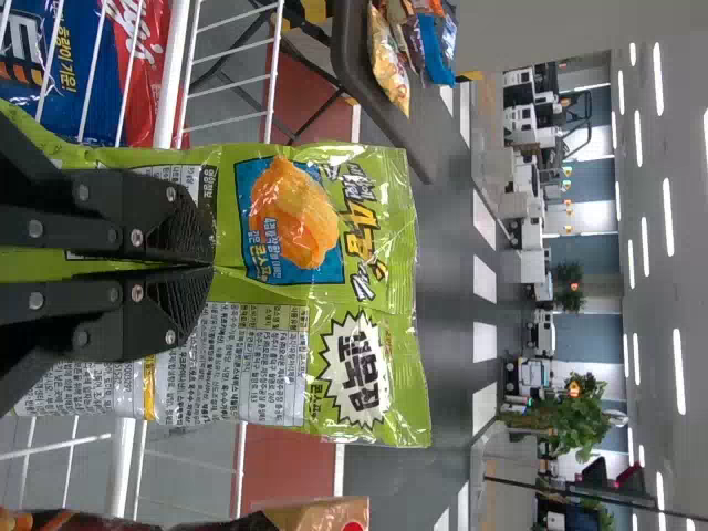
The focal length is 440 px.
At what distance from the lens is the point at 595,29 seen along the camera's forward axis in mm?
1788

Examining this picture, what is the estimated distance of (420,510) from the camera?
3.581 m

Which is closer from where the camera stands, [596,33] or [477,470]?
[596,33]

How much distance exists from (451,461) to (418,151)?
387.1 cm

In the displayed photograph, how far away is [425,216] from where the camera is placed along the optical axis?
3950 mm

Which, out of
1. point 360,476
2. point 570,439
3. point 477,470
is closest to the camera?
point 360,476

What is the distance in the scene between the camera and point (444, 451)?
163.79 inches

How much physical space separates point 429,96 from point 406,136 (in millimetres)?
335

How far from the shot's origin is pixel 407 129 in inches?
50.87

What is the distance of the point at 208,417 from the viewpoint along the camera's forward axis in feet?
0.604

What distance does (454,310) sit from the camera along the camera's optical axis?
4.646 meters

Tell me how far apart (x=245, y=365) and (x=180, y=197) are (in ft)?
0.254

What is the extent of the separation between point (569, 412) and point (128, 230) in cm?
752.6

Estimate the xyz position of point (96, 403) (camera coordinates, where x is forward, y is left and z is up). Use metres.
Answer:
(0.183, 0.111, -0.060)

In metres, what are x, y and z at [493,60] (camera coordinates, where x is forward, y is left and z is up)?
(2.054, -0.640, 0.964)

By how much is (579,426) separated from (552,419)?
1.186 ft

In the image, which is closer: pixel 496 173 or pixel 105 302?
pixel 105 302

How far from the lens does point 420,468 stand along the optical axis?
11.875ft

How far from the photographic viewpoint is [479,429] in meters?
5.406

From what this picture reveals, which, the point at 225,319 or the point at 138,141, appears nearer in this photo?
the point at 225,319

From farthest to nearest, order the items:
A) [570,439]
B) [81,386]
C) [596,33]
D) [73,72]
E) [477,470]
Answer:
[570,439], [477,470], [596,33], [73,72], [81,386]

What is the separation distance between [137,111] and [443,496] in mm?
4516

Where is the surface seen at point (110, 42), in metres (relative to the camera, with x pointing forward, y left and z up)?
(0.300, 0.173, 0.154)
